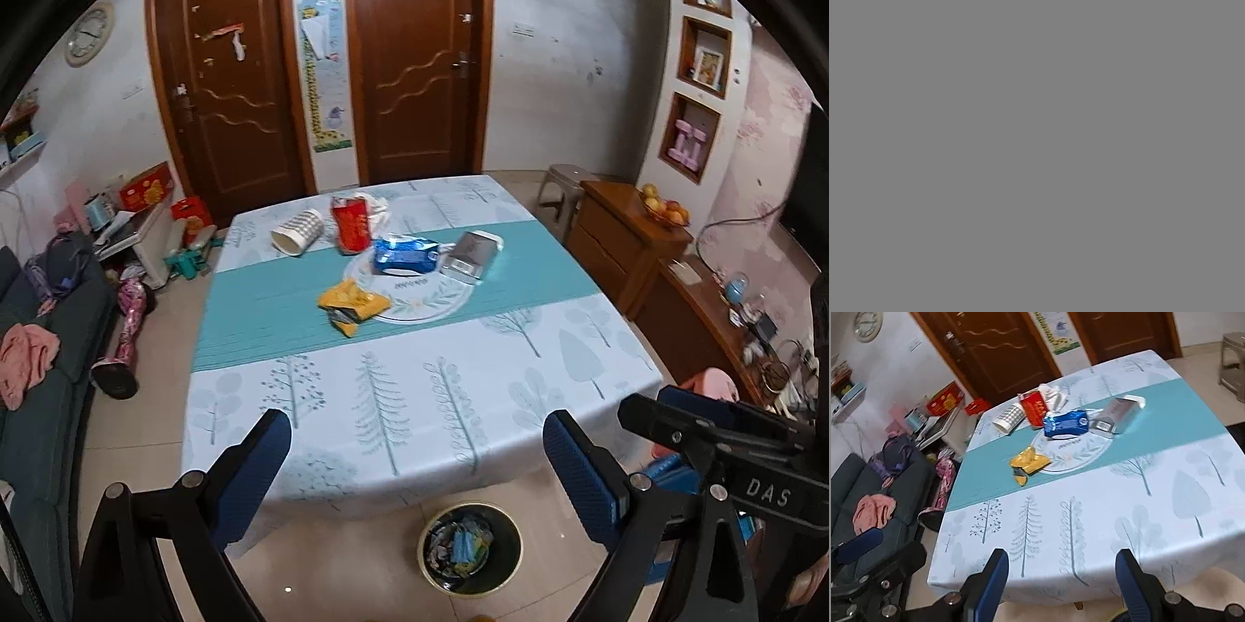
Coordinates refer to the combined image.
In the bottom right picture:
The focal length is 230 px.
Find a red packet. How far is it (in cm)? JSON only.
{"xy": [1034, 409], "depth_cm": 53.1}
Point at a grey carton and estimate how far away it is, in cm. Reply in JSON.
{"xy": [1113, 416], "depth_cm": 43.7}
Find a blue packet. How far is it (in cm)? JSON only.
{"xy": [1066, 425], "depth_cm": 47.4}
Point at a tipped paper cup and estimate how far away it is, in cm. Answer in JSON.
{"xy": [1007, 418], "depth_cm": 58.9}
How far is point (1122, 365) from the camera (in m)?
0.609
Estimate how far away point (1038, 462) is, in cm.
45.5
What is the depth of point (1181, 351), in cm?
168.0
